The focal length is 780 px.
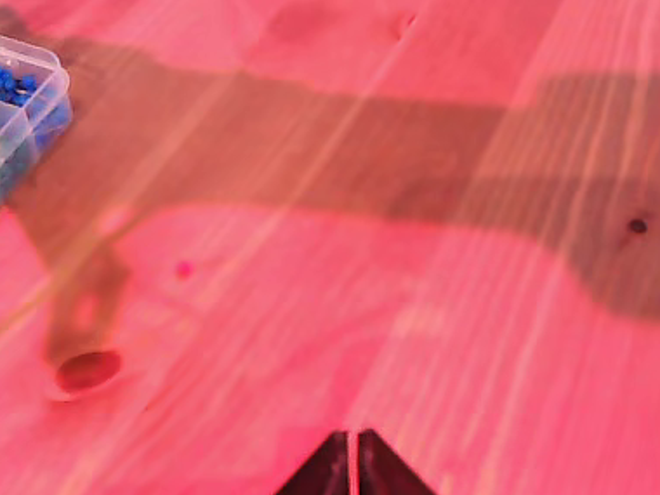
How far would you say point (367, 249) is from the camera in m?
0.230

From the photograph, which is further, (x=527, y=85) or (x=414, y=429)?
(x=527, y=85)

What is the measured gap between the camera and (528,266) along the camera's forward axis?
230 mm

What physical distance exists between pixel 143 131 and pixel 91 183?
0.027m

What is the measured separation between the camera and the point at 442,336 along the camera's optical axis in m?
0.213

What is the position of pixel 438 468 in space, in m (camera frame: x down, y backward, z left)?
(0.054, -0.189, -0.026)

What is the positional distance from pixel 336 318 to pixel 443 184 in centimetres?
6.2

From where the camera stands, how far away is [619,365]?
0.691 feet

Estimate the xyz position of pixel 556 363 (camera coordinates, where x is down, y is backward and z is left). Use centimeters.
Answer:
(3.1, -21.0, -6.1)

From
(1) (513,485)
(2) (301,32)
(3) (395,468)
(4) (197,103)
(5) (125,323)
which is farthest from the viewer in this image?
(2) (301,32)

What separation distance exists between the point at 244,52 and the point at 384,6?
0.199 ft

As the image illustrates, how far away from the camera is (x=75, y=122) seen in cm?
25.4

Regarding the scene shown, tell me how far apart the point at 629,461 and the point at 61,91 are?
19.1cm

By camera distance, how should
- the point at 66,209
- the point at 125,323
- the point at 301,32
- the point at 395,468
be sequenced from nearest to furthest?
the point at 395,468
the point at 125,323
the point at 66,209
the point at 301,32

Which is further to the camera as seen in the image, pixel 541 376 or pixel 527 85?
pixel 527 85

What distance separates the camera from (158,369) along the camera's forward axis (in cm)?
20.1

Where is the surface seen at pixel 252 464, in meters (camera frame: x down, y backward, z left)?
(0.052, -0.186, 0.019)

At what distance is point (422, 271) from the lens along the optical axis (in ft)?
0.741

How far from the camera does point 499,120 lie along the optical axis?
0.268 metres

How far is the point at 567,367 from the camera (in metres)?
0.209

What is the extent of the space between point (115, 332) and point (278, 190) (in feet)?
0.221

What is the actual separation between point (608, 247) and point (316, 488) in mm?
159

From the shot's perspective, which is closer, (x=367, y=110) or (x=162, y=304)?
(x=162, y=304)
